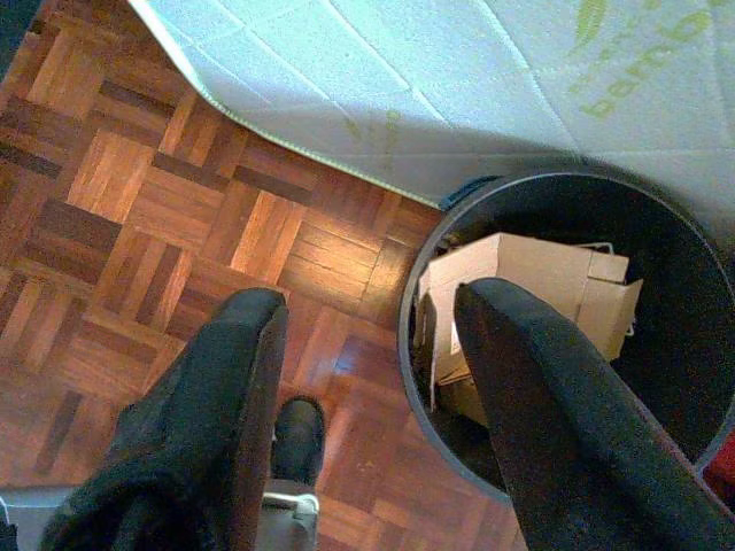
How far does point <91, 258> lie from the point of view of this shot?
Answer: Depth: 0.682 m.
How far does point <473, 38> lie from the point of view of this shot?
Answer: Depth: 0.287 m.
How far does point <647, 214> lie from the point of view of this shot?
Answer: Depth: 0.416 m.
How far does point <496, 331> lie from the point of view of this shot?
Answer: Depth: 0.086 m.
